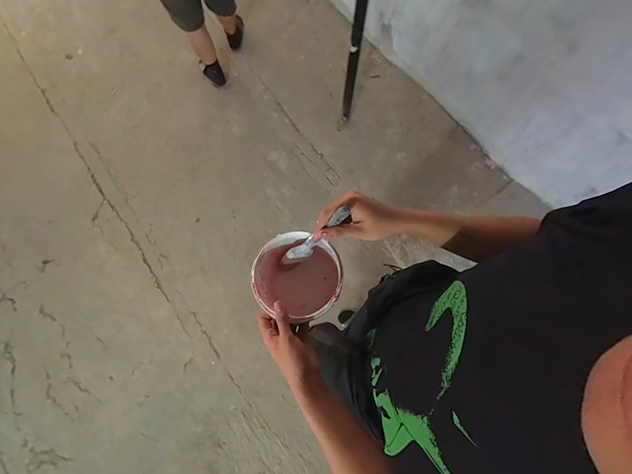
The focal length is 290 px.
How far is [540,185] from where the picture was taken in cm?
166.3

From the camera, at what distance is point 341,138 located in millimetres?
1833

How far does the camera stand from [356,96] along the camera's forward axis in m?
1.904

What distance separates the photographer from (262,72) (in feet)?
6.166

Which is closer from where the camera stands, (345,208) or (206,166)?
(345,208)

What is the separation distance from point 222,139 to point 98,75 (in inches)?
38.65

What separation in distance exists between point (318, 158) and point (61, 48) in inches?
72.14

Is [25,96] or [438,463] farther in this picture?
[25,96]

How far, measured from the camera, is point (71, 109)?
5.805 feet

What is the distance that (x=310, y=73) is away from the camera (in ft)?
6.306

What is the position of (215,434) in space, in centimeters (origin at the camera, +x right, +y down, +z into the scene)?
(-47.5, 93.7, 136.4)

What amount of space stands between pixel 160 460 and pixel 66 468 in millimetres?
428

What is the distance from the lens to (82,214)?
1623mm

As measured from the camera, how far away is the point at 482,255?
466 millimetres

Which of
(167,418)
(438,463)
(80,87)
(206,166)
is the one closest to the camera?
(438,463)

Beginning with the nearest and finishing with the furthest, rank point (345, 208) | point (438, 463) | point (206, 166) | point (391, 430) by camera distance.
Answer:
point (438, 463)
point (391, 430)
point (345, 208)
point (206, 166)

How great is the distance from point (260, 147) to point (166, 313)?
109.5 centimetres

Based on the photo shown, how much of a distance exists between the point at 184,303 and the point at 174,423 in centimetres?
55.6

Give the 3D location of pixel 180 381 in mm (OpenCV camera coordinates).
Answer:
(-665, 707, 1412)

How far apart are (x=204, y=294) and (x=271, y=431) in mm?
748

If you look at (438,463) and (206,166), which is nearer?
(438,463)

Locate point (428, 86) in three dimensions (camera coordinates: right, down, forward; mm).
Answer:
(726, -972, 1855)

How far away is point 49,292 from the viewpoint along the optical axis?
1.542m
